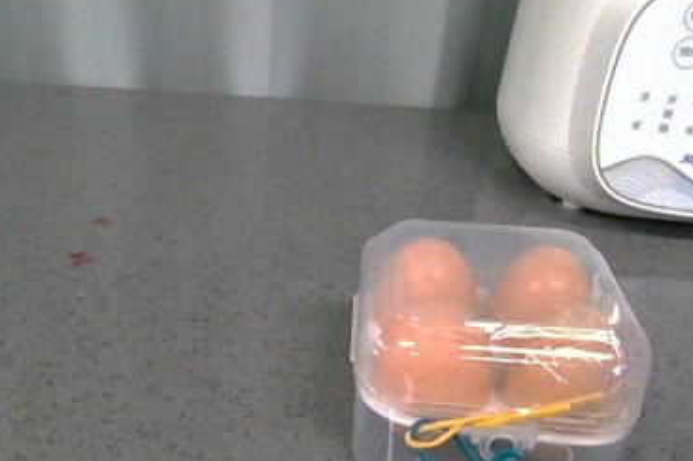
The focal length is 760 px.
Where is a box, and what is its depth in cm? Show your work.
Location: (501, 350)
Edge pixels: (354, 338), (646, 379)
Size in pixels = √((646 − 354)² + (379 − 338)²) = 295 px
Physical size ≈ 9.6 cm
Distance = focal length × physical size / size in pixels = 760 × 9.6 / 295 = 24.7 cm
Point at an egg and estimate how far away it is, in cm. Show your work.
Location: (431, 363)
Edge pixels: (373, 362), (494, 366)
Size in pixels = √((494 − 373)² + (366 − 362)²) = 121 px
Physical size ≈ 3.9 cm
Distance = focal length × physical size / size in pixels = 760 × 3.9 / 121 = 24.5 cm
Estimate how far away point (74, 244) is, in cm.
41.8
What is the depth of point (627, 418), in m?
0.249
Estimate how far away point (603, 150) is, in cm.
43.0
